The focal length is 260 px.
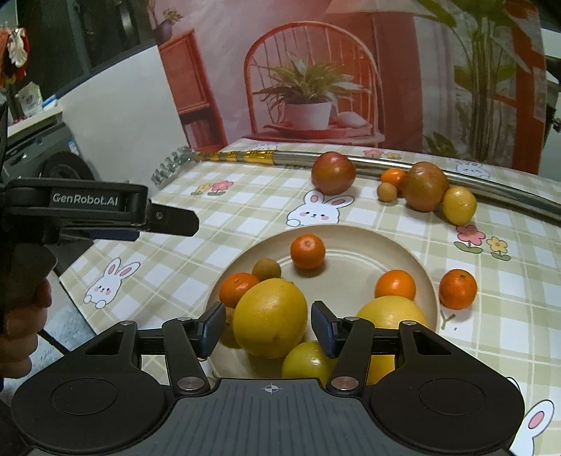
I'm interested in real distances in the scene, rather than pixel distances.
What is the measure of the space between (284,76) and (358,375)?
0.801 metres

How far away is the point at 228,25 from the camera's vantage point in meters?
0.592

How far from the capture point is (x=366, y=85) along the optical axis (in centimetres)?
57.8

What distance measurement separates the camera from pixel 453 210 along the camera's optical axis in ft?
0.845

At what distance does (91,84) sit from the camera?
1.017 meters

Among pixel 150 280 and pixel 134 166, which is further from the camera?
pixel 134 166

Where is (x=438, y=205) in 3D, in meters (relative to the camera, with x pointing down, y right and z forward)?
(-0.049, 0.215, 0.282)

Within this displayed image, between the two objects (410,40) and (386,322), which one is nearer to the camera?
(386,322)

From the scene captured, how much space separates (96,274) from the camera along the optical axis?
0.354m

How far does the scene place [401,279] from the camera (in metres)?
0.192

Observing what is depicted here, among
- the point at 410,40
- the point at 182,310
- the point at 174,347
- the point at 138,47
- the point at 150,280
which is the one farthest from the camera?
the point at 138,47

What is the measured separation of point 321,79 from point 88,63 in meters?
1.473

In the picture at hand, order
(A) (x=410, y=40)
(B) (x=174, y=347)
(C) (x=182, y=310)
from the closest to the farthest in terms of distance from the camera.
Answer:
(B) (x=174, y=347)
(C) (x=182, y=310)
(A) (x=410, y=40)

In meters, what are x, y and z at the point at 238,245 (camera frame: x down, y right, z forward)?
(0.001, -0.039, 0.335)

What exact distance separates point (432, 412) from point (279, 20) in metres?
0.829

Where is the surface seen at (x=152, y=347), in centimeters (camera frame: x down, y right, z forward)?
(3.8, -4.4, 8.6)

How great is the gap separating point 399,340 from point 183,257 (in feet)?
1.007

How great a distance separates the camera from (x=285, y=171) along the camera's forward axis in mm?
479

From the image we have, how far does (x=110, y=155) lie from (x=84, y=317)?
53.24 inches

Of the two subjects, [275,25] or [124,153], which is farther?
[124,153]

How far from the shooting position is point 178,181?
566mm

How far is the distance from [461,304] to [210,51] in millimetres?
920

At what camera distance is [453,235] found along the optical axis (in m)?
0.262
